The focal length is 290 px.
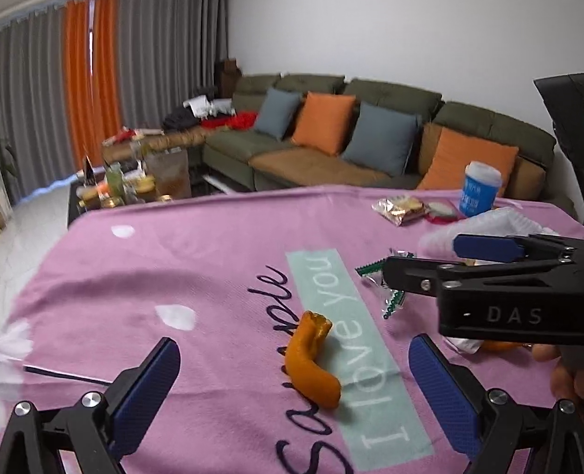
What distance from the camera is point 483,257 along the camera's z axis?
0.599 ft

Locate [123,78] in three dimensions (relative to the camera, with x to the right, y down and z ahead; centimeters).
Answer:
(-194.5, -188.7, 252.0)

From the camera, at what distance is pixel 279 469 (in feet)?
0.347

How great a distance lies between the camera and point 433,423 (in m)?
0.126

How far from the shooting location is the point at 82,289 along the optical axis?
0.659 ft

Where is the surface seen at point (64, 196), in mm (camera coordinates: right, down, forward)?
(-2302, -459, 2200)

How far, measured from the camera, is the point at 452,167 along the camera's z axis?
1145 mm

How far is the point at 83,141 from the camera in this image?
252.4 centimetres

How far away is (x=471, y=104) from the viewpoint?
132.3 centimetres

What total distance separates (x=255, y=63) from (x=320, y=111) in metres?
1.669

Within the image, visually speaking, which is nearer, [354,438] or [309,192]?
[354,438]

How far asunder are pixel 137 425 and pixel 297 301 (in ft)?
0.519

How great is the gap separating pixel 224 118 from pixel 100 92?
165.1 cm

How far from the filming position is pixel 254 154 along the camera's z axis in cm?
169.9

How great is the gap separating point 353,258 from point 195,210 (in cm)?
19.3

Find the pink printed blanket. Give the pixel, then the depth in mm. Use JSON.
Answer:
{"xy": [208, 282], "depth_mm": 224}

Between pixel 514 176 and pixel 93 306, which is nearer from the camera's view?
pixel 93 306

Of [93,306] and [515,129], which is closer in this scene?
[93,306]
